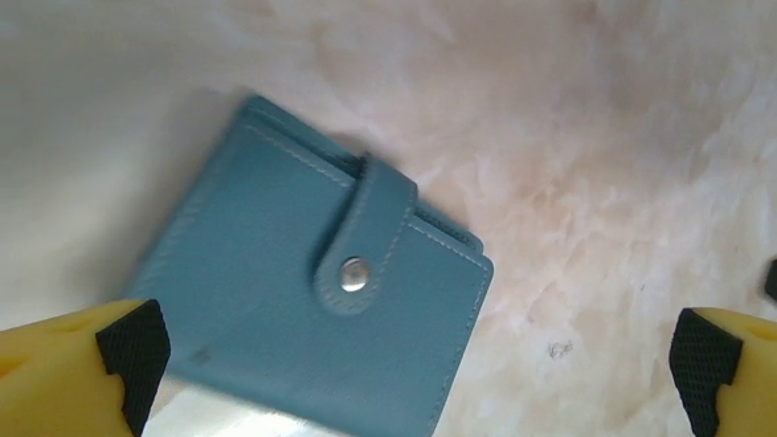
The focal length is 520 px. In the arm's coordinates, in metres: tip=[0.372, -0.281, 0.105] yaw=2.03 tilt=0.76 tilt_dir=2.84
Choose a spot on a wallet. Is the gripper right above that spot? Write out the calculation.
Wallet: pixel (319, 294)
Going straight down, the gripper lands at: (294, 273)
Gap right in the image ≈ 0.007 m
Gap up in the image ≈ -0.007 m
Image right, in the arm's axes = (cos(yaw), sin(yaw)) = (cos(2.03), sin(2.03)) = (-0.443, 0.896)
Image up, in the arm's axes = (-sin(yaw), cos(yaw)) = (-0.896, -0.443)
Move = gap right × image right + gap up × image up = 0.007 × (-0.443, 0.896) + (-0.007) × (-0.896, -0.443) = (0.003, 0.009) m
New position = tip + move = (0.372, -0.281) + (0.003, 0.009) = (0.375, -0.272) m
Length of the move = √(0.003² + 0.009²) = 0.009 m
Lined up (within 0.02 m)? 0.009 < 0.02, so yes
